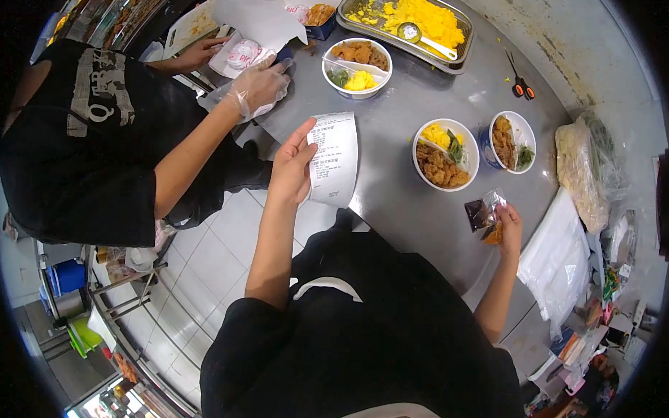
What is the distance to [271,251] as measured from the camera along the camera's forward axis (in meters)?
0.322

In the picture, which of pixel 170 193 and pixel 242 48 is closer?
pixel 170 193

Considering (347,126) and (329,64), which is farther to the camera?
(329,64)

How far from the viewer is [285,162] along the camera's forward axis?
0.306 metres

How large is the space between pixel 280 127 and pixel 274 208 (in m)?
0.233

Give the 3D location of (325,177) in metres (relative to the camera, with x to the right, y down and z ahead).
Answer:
(-0.014, -0.048, 0.337)

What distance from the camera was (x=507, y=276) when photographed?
324mm

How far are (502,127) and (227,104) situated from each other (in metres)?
0.504

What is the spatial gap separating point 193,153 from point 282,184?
0.551 ft

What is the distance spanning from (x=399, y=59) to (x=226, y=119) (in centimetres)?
38.3

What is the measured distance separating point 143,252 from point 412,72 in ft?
5.606

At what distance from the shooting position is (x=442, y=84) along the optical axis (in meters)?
0.398

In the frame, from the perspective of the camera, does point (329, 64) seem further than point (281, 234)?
Yes

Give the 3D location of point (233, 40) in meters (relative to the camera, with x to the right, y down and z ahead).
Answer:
(-0.250, -0.415, 0.385)

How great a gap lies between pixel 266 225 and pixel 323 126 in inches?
6.88

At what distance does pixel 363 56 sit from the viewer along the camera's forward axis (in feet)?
1.065

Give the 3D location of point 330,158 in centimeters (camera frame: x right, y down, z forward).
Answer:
(-0.6, -7.6, 32.8)

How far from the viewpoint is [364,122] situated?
41.9 centimetres

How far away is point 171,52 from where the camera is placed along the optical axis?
445 mm

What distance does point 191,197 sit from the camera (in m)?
0.436

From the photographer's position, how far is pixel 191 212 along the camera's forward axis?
1.460 feet
